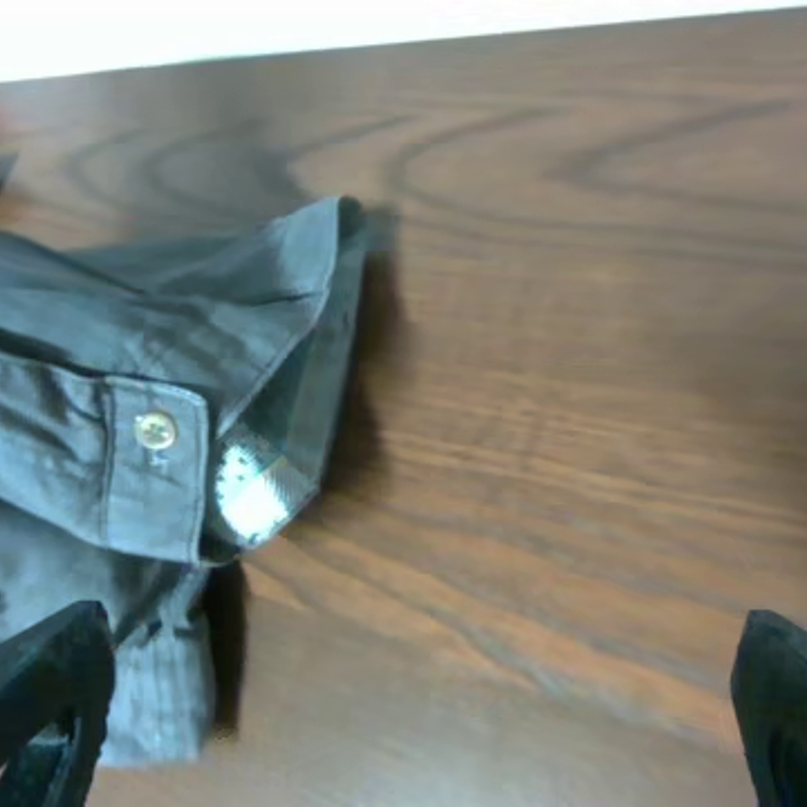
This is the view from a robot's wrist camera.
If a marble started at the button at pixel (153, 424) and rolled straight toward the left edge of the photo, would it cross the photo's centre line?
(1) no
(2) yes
(1)
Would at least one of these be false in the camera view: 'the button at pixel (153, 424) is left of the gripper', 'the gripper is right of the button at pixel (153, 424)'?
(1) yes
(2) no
(2)
